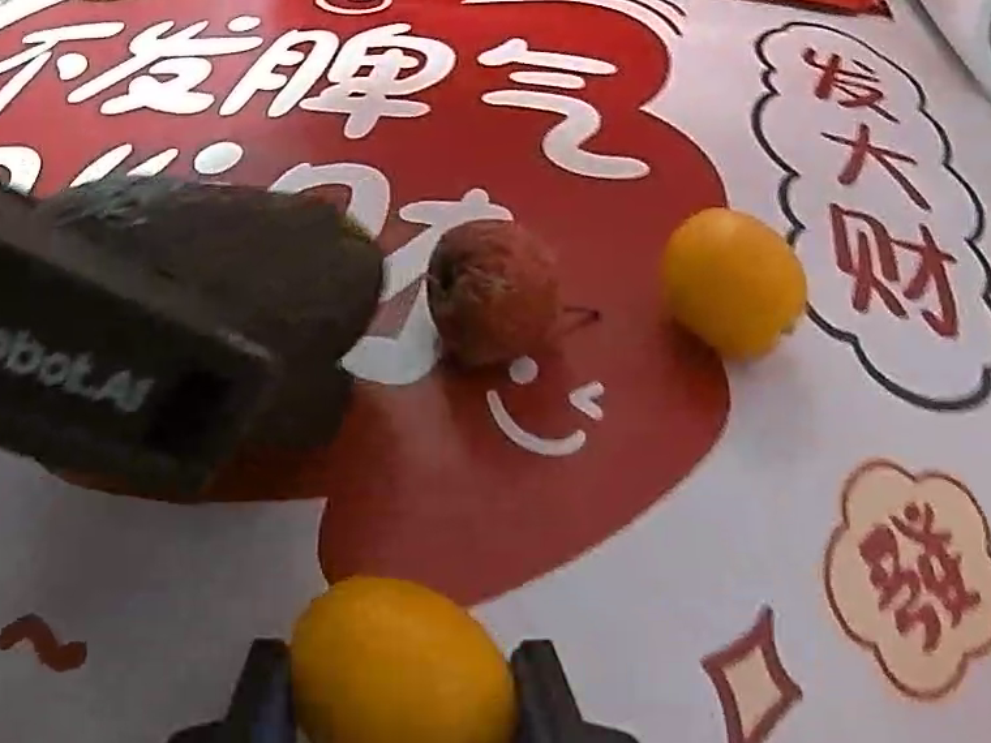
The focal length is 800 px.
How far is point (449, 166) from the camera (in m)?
0.22
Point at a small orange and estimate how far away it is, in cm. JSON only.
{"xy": [399, 712], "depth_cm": 10.2}
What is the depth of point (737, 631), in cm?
14.2
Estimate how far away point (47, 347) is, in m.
0.07
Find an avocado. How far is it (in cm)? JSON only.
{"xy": [243, 236], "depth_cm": 14.3}
